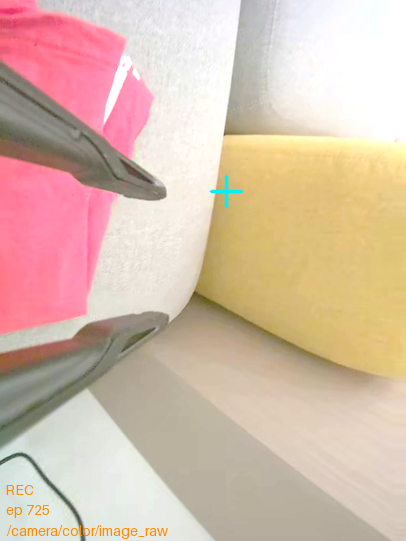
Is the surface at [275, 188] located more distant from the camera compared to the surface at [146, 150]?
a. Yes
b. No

a

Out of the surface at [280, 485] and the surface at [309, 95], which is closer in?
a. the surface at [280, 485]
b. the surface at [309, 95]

a

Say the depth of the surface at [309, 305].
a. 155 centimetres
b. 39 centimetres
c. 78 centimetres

b

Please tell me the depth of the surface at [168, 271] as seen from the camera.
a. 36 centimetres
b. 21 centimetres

a

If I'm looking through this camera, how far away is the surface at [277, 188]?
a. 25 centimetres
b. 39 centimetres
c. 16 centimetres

b

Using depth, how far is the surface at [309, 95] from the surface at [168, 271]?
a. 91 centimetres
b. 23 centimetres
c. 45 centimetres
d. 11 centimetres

c

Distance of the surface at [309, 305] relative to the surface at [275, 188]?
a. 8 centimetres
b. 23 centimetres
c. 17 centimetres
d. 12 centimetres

c

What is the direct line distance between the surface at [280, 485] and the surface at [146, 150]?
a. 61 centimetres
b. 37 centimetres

b

